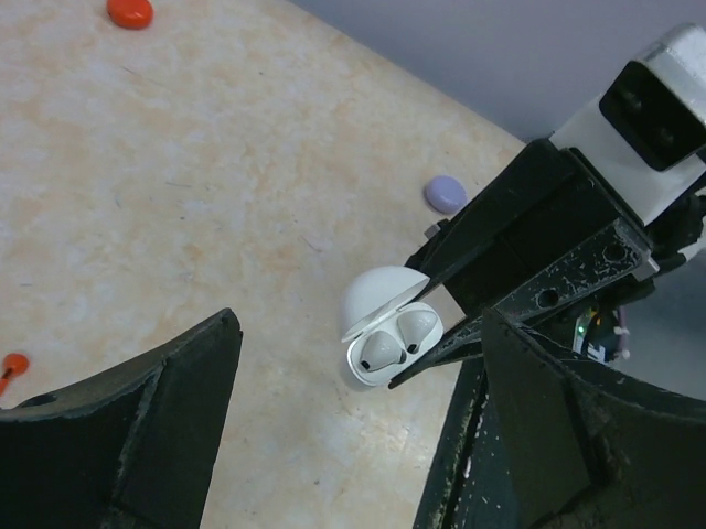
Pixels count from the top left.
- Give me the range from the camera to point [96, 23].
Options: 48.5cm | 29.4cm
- 48.5cm
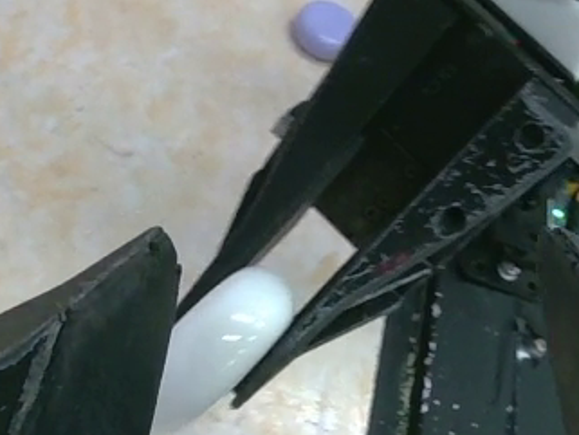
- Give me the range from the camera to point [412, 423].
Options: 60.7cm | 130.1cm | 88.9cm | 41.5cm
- 41.5cm
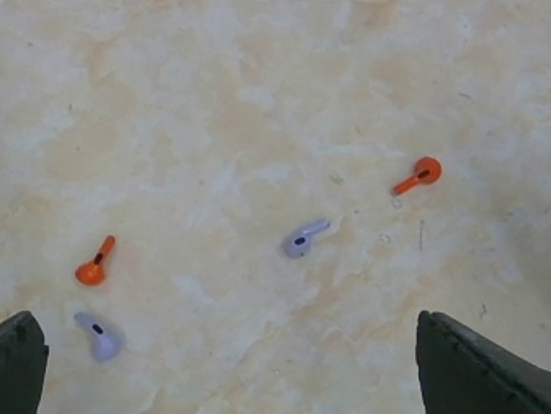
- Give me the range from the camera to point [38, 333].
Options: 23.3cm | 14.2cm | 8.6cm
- 14.2cm
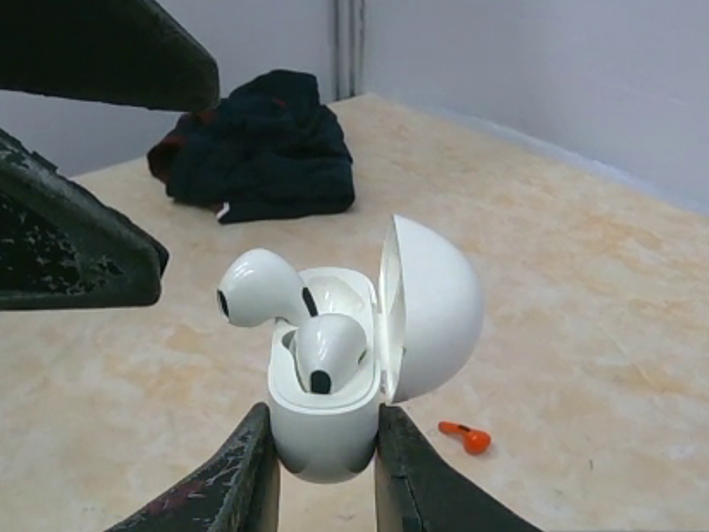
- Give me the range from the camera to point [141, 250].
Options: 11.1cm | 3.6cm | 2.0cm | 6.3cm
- 11.1cm
